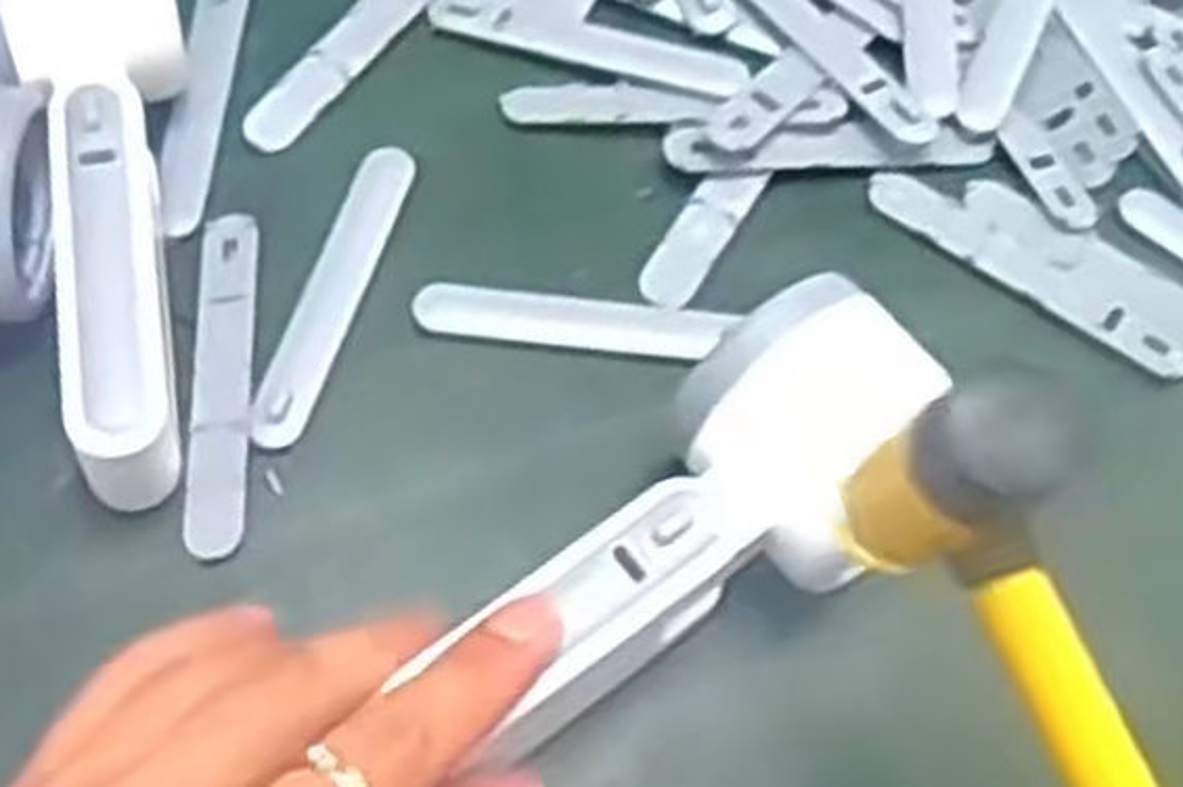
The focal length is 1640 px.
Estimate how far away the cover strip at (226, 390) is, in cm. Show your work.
Edges: (230, 214), (210, 564)
Actual size ≈ 9.0 cm
Apparent size = √((230 − 210)² + (564 − 214)²) = 351 px
Distance = focal length × actual size / apparent size = 1640 × 9.0 / 351 = 42.1 cm
